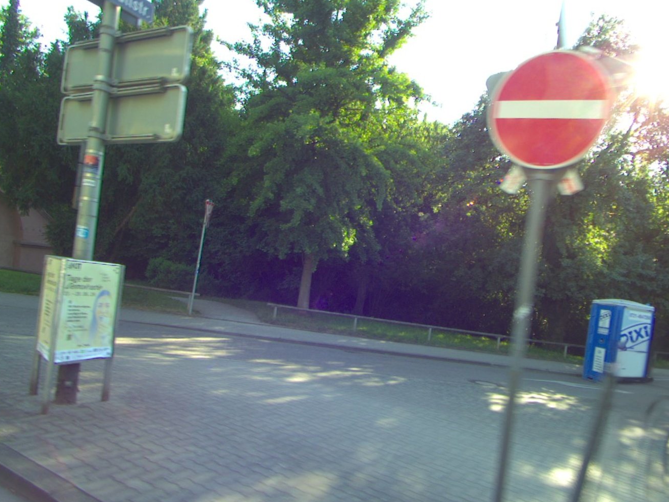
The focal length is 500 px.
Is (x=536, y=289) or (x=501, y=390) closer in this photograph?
(x=501, y=390)

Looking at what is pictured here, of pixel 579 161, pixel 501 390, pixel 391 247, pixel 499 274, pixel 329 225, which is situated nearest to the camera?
pixel 579 161

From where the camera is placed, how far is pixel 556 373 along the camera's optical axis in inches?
566

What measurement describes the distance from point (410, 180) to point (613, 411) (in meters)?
10.6

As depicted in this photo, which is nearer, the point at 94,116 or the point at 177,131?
the point at 177,131

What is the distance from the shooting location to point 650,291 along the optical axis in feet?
58.9

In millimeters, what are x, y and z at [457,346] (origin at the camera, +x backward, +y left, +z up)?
(-15989, -3974, -2971)

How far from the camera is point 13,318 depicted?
10.2 metres

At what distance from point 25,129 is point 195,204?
180 inches

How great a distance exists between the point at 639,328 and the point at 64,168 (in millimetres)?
17163

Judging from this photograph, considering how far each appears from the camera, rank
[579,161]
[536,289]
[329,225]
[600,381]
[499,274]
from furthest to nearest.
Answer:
[536,289]
[499,274]
[329,225]
[600,381]
[579,161]

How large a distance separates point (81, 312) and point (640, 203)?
1989cm

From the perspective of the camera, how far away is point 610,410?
27.9 feet

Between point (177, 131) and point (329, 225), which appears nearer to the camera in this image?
point (177, 131)

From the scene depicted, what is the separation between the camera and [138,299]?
596 inches

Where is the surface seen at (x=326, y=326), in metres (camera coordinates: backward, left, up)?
(-15.48, 0.23, -2.26)

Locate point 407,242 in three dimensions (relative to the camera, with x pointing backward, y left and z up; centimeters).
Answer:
(-2262, -330, 33)

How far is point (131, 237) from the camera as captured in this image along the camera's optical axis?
681 inches

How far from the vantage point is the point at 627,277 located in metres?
18.0

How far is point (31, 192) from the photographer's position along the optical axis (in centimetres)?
1467

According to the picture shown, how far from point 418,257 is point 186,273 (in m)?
14.2

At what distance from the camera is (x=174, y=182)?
14.4 meters

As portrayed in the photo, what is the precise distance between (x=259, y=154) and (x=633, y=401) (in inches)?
451
